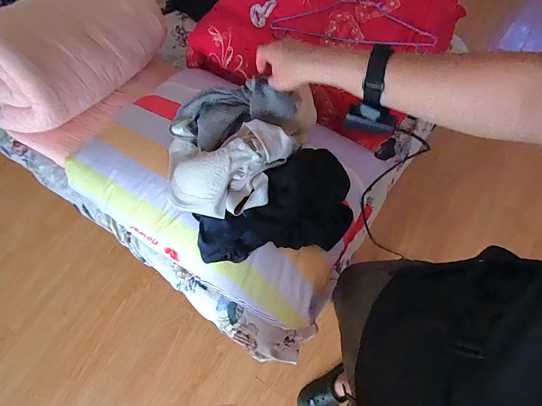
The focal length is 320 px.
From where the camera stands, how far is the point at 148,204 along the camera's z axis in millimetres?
683

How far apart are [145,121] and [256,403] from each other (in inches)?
43.32

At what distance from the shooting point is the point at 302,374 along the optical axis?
1306mm

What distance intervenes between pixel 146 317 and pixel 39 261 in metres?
0.540

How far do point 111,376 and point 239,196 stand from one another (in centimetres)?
110.9

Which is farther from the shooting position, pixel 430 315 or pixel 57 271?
pixel 57 271

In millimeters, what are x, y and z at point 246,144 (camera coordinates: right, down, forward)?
(-44, -104, 568)

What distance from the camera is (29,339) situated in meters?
1.322

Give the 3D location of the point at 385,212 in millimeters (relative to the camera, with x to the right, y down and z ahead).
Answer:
(557, 44, 1557)

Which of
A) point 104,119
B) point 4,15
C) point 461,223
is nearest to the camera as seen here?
point 4,15

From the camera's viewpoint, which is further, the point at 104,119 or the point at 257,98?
the point at 104,119

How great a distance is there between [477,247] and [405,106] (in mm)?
1329

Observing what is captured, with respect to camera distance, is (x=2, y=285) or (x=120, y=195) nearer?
(x=120, y=195)

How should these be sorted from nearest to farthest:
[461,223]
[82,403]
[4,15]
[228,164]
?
1. [228,164]
2. [4,15]
3. [82,403]
4. [461,223]

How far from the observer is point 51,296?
1349 mm

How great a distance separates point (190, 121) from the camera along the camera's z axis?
0.672 m

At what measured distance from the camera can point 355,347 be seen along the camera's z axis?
55.8 cm

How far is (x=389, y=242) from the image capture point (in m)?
1.549

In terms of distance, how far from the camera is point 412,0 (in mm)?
888

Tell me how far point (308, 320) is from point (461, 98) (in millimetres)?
457

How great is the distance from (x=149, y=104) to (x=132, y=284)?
85.0 cm

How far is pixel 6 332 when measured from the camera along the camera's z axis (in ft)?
4.258

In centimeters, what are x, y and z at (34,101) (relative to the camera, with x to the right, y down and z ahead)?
(-49.5, -21.2, 67.1)
